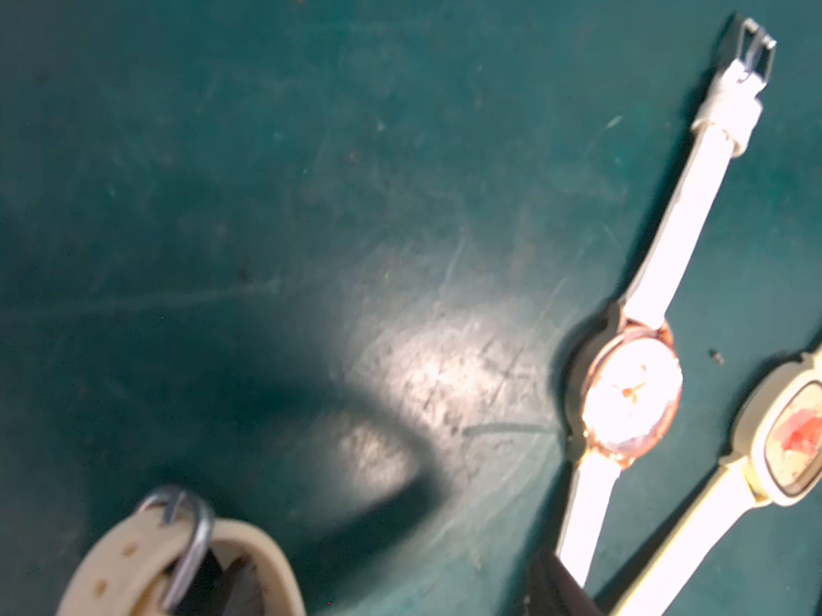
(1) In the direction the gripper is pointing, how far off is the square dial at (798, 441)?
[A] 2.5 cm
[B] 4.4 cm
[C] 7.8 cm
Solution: [B] 4.4 cm
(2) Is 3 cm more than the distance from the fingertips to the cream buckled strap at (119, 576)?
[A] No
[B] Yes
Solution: [A] No
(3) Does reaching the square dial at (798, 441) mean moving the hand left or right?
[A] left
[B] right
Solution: [B] right
